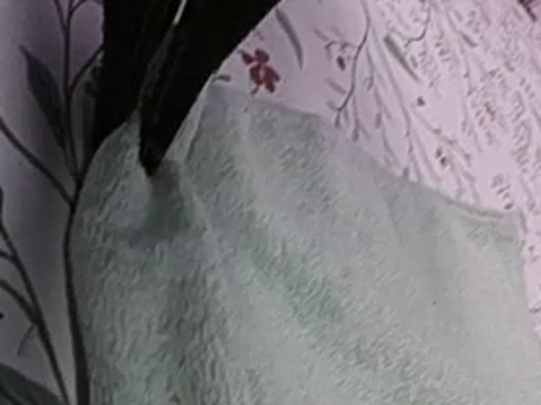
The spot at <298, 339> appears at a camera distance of eighteen centimetres.
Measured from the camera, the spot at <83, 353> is fourteen centimetres away.
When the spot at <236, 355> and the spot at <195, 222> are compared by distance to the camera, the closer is the spot at <236, 355>.
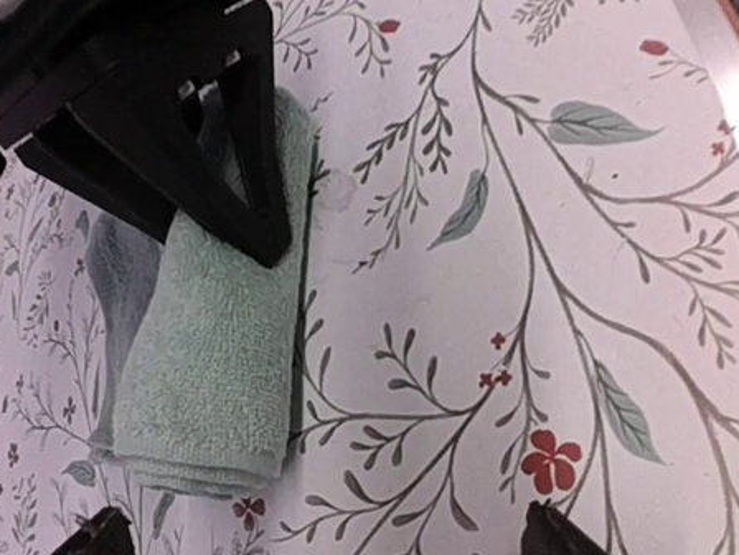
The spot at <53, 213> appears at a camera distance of thirty-four centimetres.
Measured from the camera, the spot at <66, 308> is twenty-nine centimetres away.
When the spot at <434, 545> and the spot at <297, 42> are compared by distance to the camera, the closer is the spot at <434, 545>.
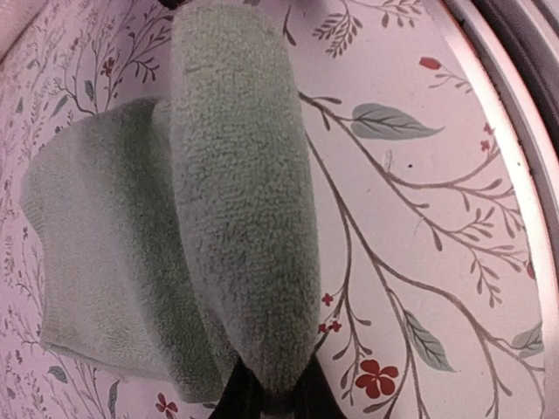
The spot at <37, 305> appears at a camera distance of seventeen centimetres.
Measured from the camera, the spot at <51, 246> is fifteen centimetres away.
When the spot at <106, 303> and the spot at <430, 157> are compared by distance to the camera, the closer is the spot at <430, 157>.
